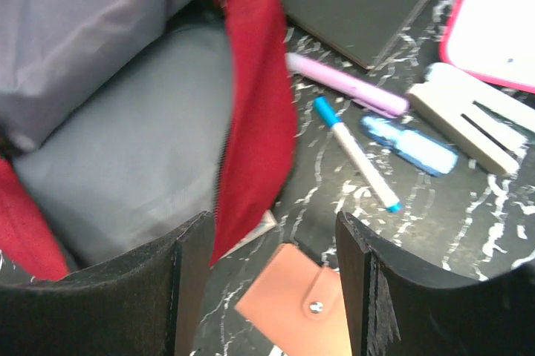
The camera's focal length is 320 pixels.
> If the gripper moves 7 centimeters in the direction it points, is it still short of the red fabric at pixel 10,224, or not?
Nope.
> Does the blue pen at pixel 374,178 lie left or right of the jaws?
Right.
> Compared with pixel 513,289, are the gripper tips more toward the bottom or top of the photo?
Top.
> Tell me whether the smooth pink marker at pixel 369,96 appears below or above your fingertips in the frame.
Above.
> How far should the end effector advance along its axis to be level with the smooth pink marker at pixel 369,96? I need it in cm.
15.1 centimeters.
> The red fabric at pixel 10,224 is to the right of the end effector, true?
Nope.
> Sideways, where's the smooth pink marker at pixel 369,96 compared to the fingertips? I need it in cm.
Right: 7.8 centimeters.
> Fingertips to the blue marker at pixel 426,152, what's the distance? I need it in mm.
179 millimeters.
